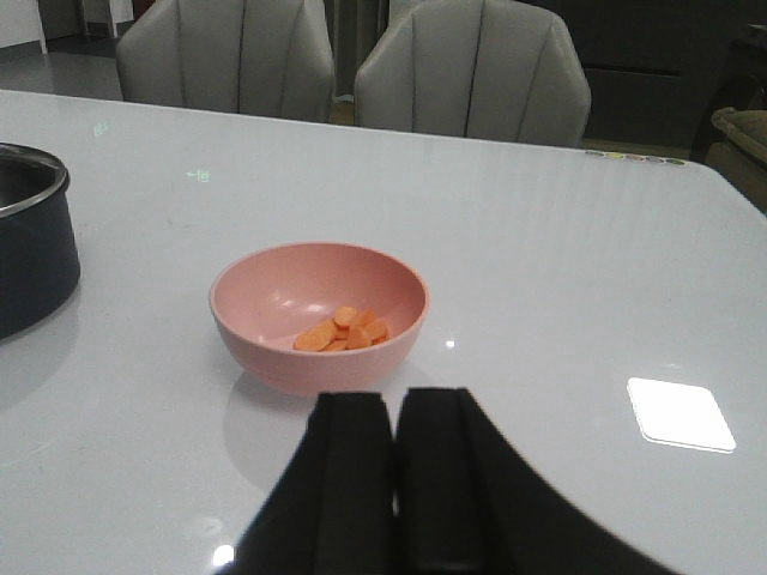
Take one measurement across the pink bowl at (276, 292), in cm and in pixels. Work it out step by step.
Real span: about 12.9 cm
Edges: (219, 328), (427, 305)
Apparent span = sqrt((427 - 219)^2 + (328 - 305)^2) = 209 px
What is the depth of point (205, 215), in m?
0.587
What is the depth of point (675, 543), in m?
0.291
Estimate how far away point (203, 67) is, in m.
1.318
